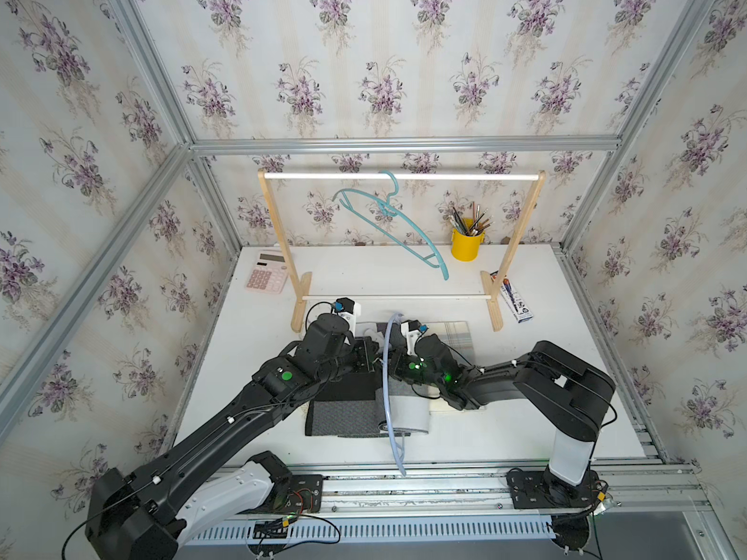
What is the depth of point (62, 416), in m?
0.614
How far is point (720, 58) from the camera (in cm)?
71.4
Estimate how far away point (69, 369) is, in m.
0.624
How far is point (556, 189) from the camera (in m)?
1.112
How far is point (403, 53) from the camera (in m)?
0.828
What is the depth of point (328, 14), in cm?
76.8
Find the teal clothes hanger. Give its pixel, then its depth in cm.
(426, 260), 81.9 cm
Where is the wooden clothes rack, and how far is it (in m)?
(491, 287), 1.104 m
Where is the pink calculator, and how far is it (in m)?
(268, 272), 1.129 m
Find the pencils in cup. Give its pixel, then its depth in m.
(479, 222), 1.141 m
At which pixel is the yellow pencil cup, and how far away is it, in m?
(465, 248), 1.167 m
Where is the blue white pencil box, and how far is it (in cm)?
(521, 311), 104.5 cm
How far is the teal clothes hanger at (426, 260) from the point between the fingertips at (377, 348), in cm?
23.4
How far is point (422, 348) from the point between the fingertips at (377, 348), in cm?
10.4
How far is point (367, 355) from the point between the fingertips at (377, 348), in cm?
10.9
